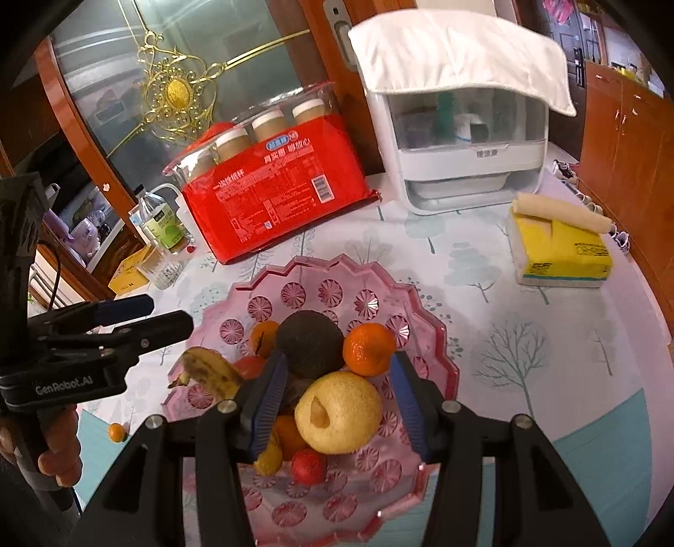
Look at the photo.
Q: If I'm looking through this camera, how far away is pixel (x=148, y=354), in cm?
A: 36.0
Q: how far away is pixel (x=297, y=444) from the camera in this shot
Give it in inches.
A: 7.4
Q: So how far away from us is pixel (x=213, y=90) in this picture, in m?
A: 0.356
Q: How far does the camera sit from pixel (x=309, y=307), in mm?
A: 280
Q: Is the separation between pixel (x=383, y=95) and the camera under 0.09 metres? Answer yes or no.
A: no
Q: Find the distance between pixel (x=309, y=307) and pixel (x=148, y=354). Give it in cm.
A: 33.4
